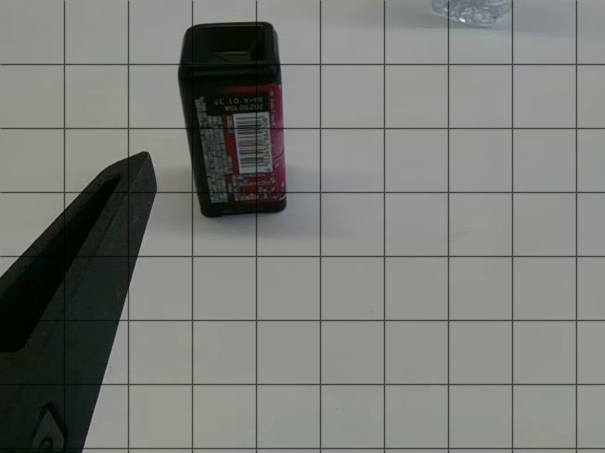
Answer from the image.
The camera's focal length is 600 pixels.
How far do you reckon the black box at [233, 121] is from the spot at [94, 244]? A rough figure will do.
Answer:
A string stretched from the black box at [233, 121] to the spot at [94, 244] would measure 6 inches.
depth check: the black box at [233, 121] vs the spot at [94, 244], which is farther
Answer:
Of the black box at [233, 121] and the spot at [94, 244], the more distant from the viewpoint is the black box at [233, 121].
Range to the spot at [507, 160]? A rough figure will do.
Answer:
The spot at [507, 160] lies at roughly 13 inches from the camera.
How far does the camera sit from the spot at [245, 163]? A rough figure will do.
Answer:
The spot at [245, 163] appears at a camera distance of 11 inches.
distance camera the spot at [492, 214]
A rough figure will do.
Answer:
As far as I can tell, the spot at [492, 214] is 12 inches from the camera.
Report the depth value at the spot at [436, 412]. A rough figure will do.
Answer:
Seen from the camera, the spot at [436, 412] lies at a depth of 9 inches.
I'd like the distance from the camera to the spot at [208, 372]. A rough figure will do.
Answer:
Along the camera's viewing axis, the spot at [208, 372] is 10 inches out.
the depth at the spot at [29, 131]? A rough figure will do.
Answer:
In camera coordinates, the spot at [29, 131] has a depth of 14 inches.
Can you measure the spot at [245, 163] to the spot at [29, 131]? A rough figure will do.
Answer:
The 3D distance between the spot at [245, 163] and the spot at [29, 131] comes to 6 inches.
